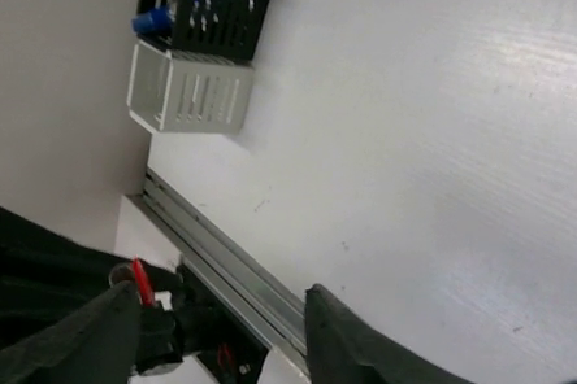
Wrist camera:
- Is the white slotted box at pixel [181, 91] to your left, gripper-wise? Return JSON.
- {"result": true}
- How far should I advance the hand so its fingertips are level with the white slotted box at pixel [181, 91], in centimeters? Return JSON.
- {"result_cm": 35.5}
